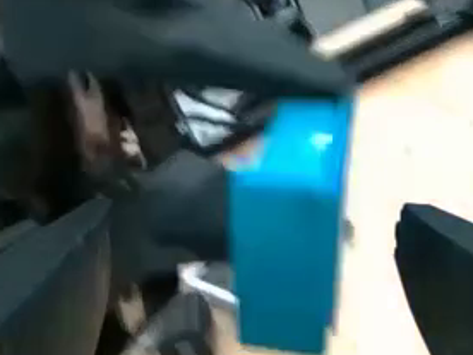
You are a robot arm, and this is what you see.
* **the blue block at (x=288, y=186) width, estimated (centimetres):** 1.8
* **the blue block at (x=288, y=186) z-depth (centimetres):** 9.0
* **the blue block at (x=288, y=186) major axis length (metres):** 0.048
